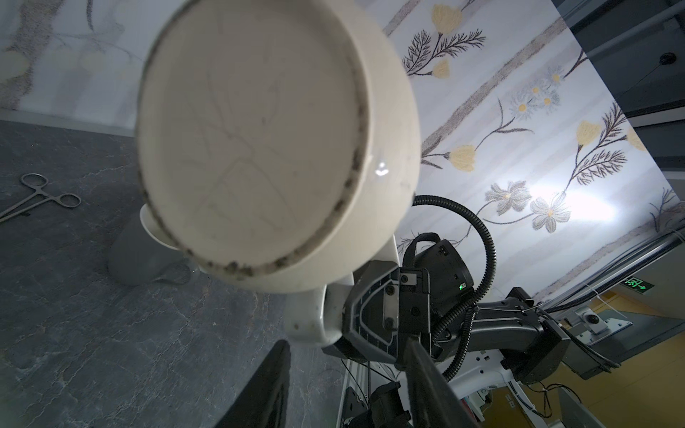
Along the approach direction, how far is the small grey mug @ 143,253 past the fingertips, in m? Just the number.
0.189
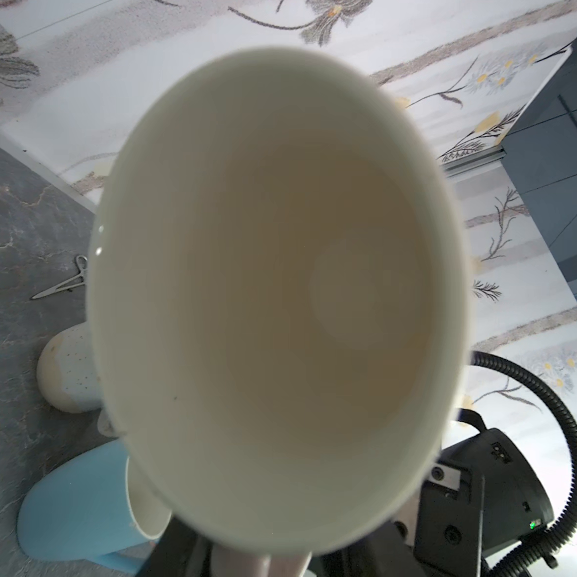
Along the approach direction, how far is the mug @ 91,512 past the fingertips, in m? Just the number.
0.089
